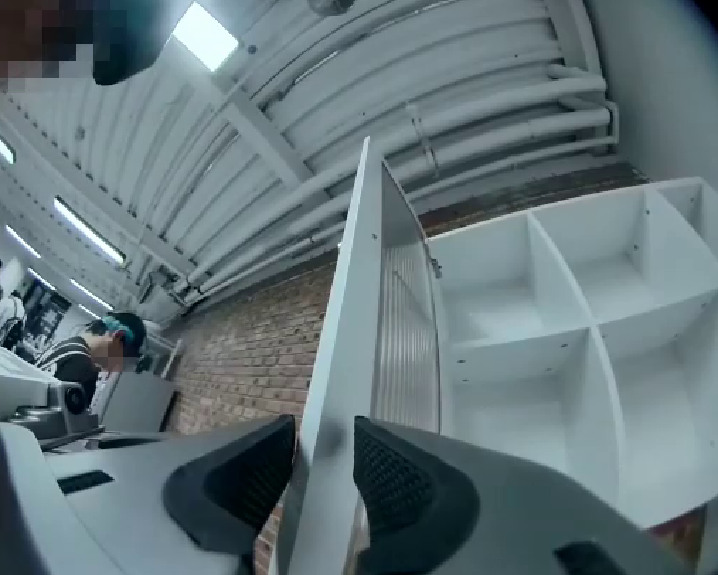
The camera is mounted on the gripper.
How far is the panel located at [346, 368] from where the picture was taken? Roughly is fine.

0.12 m

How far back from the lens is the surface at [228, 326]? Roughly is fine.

1.58 m

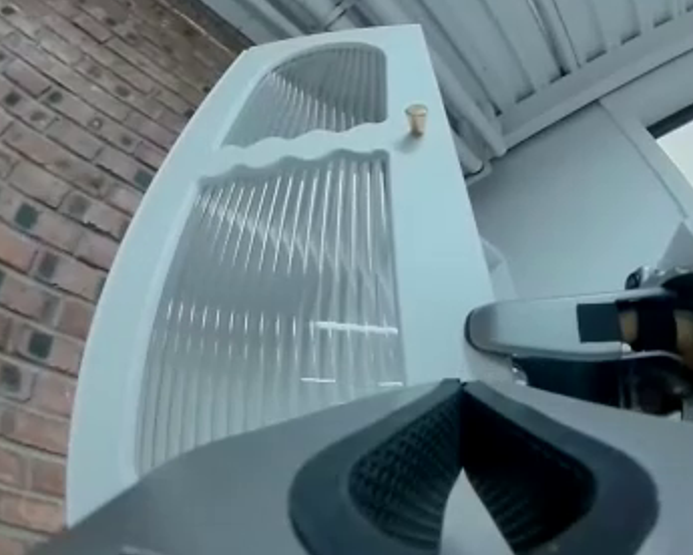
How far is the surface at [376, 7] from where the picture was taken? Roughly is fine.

0.81 m

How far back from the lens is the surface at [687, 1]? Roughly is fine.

0.51 m

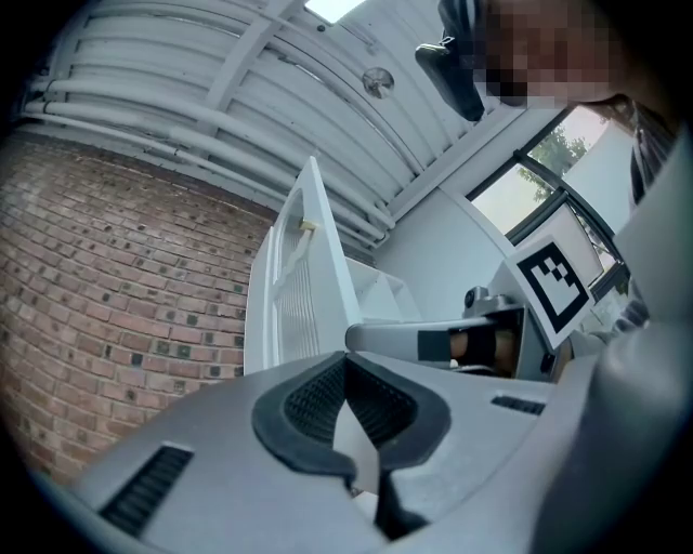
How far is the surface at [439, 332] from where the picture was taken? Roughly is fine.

0.09 m

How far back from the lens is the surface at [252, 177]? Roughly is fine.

0.93 m

